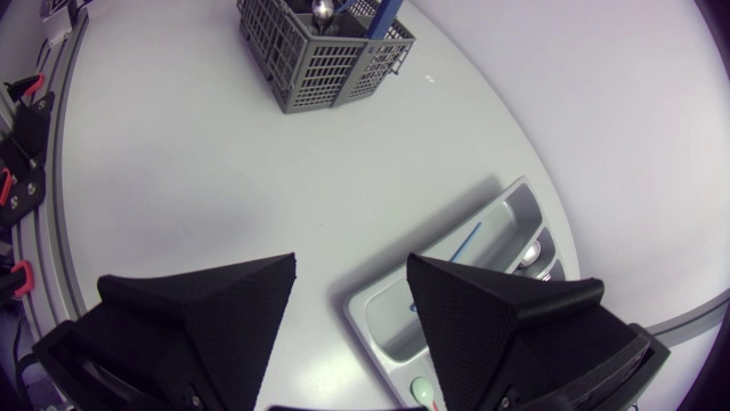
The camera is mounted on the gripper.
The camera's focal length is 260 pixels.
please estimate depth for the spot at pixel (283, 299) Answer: 4.0 inches
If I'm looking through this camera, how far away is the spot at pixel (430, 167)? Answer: 14.1 inches
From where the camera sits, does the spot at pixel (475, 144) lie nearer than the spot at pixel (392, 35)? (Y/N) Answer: N
